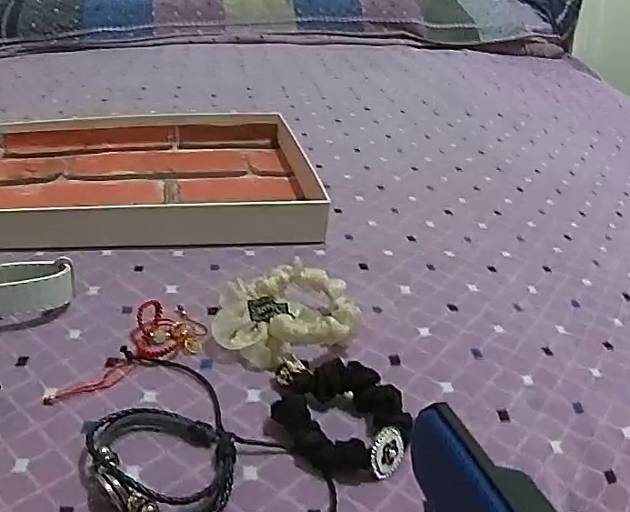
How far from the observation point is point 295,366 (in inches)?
11.17

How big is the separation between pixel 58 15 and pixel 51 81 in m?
0.374

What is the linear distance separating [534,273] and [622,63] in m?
1.382

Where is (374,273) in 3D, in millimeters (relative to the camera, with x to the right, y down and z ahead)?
(42, 12, 400)

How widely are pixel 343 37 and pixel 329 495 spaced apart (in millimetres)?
1184

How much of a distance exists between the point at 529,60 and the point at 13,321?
1.354 m

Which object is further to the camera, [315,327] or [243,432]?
[315,327]

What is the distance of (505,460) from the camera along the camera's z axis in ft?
0.838

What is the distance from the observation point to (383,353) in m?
0.323

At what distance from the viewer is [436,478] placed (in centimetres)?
10.3

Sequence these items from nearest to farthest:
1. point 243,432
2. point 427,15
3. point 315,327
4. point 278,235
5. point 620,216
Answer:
1. point 243,432
2. point 315,327
3. point 278,235
4. point 620,216
5. point 427,15

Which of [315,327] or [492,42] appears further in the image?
[492,42]

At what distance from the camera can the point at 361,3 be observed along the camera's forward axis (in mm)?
1263

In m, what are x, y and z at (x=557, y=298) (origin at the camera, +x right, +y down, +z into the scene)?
(0.183, 0.031, 0.390)

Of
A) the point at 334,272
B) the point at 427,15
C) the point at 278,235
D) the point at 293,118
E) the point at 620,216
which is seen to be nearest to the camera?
the point at 334,272

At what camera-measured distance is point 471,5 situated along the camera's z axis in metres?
1.398

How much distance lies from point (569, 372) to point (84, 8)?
1.234 meters

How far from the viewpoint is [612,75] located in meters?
1.437

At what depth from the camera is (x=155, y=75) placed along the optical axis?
905mm

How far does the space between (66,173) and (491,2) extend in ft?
4.525

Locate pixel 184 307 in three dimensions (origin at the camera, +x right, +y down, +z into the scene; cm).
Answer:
(-8.1, 3.2, 34.4)

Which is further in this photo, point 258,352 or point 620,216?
point 620,216

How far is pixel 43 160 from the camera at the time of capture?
0.542 metres
